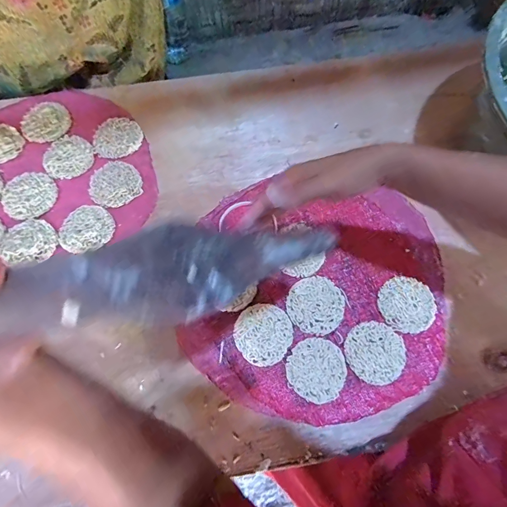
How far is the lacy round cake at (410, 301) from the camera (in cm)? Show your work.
Edge pixels: (377, 304), (436, 304)
Physical size ≈ 8.4 cm
Size in pixels = 436 − 377 = 59 px
Focal length ≈ 330 px
Distance from the camera = focal length × physical size / size in pixels = 330 × 8.4 / 59 = 47.0 cm
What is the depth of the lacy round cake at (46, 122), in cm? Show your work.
Edge pixels: (20, 122), (72, 122)
Physical size ≈ 8.9 cm
Size in pixels = 72 − 20 = 52 px
Distance from the camera = focal length × physical size / size in pixels = 330 × 8.9 / 52 = 56.5 cm
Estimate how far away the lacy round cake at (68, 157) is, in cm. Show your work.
Edge pixels: (43, 157), (94, 157)
Physical size ≈ 8.5 cm
Size in pixels = 94 − 43 = 51 px
Distance from the camera = focal length × physical size / size in pixels = 330 × 8.5 / 51 = 55.0 cm
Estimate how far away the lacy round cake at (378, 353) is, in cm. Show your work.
Edge pixels: (374, 321), (374, 385)
Physical size ≈ 8.6 cm
Size in pixels = 385 − 321 = 64 px
Distance from the camera = focal length × physical size / size in pixels = 330 × 8.6 / 64 = 44.3 cm
